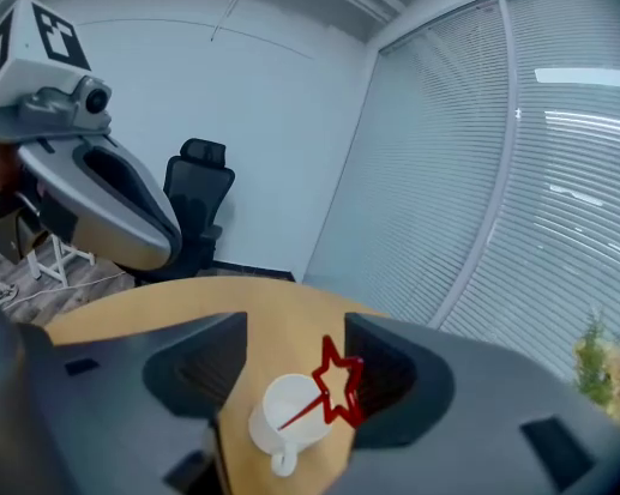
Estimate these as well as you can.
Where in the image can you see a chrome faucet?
I don't see a chrome faucet.
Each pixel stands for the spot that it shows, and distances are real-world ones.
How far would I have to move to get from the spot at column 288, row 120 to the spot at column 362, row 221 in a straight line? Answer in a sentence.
Taking depth into account, the spot at column 288, row 120 and the spot at column 362, row 221 are 998 mm apart.
